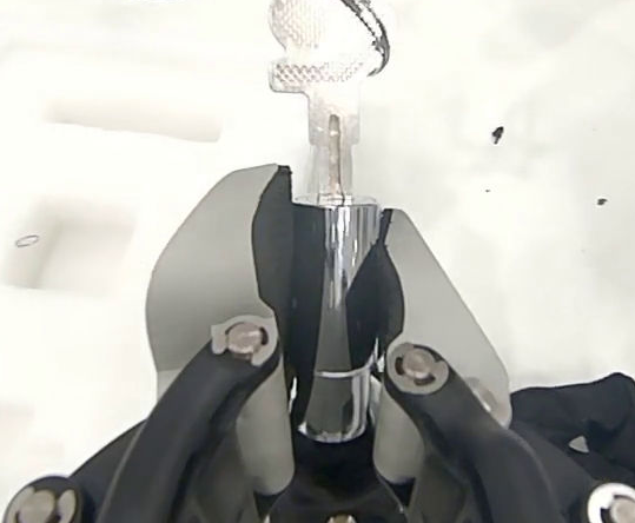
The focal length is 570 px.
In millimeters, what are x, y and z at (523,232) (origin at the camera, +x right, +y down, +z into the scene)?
(114, -16, 309)

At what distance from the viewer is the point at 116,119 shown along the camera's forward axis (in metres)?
0.305

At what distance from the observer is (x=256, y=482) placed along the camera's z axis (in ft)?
0.309

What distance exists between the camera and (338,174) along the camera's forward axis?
0.106 m

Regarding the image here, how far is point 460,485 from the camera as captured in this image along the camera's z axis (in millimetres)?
72

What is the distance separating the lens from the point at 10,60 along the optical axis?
0.321m

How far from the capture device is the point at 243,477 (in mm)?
89

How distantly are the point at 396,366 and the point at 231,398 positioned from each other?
2.4 centimetres

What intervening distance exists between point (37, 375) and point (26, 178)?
0.350 feet

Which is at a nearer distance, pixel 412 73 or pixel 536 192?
pixel 536 192

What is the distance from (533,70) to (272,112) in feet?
0.648

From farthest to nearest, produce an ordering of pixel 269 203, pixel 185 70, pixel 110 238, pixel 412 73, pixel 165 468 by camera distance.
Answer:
pixel 412 73
pixel 185 70
pixel 110 238
pixel 269 203
pixel 165 468

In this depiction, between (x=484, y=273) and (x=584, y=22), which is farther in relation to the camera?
(x=584, y=22)

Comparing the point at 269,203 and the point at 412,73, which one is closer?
the point at 269,203

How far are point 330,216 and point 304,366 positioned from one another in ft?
0.098

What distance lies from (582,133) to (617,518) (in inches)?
12.95

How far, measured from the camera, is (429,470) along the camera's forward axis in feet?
0.256

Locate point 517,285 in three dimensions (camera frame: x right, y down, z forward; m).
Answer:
(0.104, 0.013, 0.292)

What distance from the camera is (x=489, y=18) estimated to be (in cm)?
40.7

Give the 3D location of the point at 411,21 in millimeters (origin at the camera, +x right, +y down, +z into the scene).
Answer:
(70, -177, 403)

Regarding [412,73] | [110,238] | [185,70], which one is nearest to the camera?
[110,238]

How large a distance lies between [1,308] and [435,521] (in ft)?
0.744

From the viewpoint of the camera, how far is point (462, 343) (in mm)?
91
